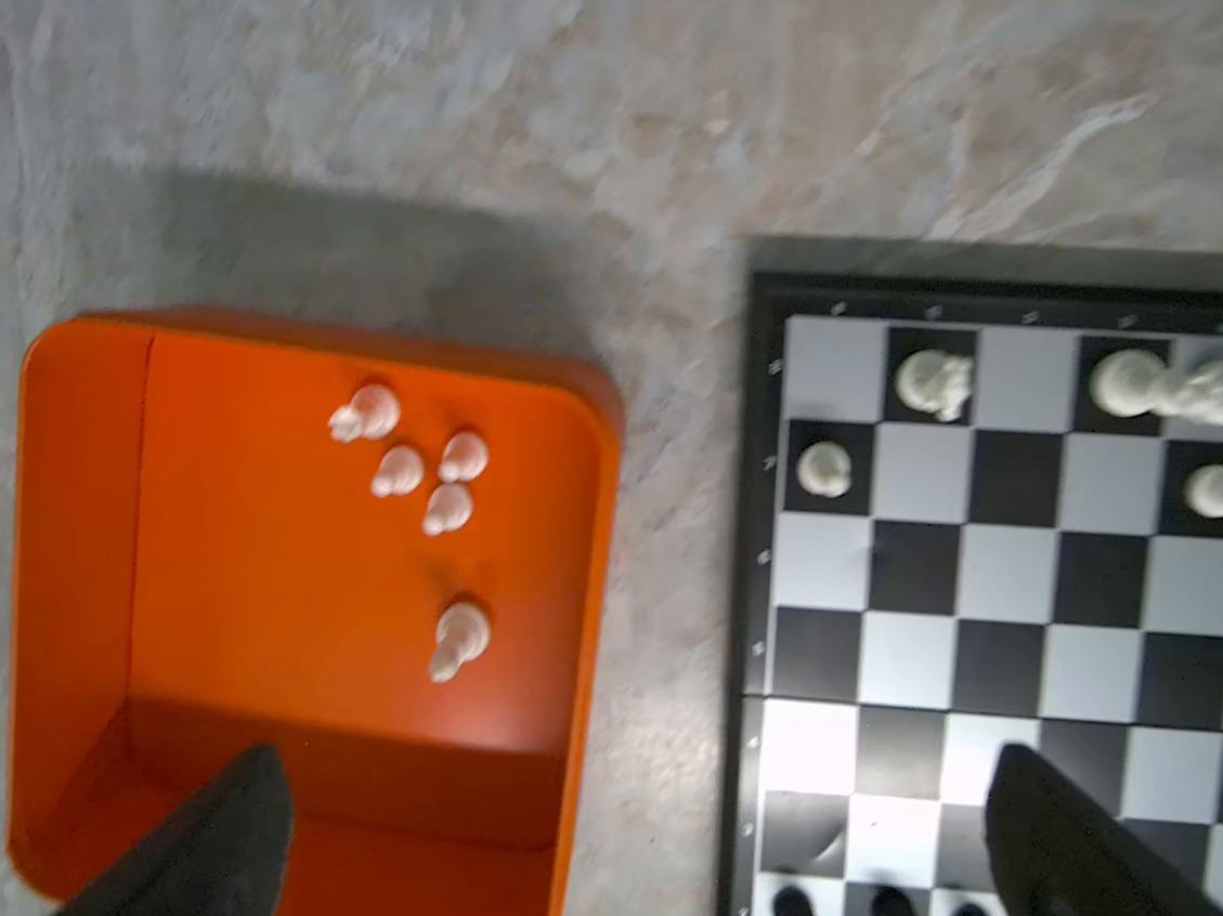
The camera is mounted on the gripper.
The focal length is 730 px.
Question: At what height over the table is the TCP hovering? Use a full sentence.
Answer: The tool tip's height over the table is 182 mm.

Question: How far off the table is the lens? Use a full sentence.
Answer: The lens's height over the table is 270 mm.

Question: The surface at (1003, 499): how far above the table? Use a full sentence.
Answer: The surface at (1003, 499) is 17 mm above the table.

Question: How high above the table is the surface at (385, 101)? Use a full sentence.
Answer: Measured up from the table, the surface at (385, 101) is at 0 mm.

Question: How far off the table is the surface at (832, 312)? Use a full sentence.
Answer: The surface at (832, 312) is 17 mm above the table.

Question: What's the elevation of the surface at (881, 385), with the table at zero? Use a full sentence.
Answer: Measured up from the table, the surface at (881, 385) is at 17 mm.

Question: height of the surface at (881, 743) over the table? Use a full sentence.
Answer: The surface at (881, 743) is 17 mm above the table.

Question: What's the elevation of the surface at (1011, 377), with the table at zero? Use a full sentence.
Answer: Measured up from the table, the surface at (1011, 377) is at 17 mm.

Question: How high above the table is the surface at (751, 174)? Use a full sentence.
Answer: Measured up from the table, the surface at (751, 174) is at 0 mm.

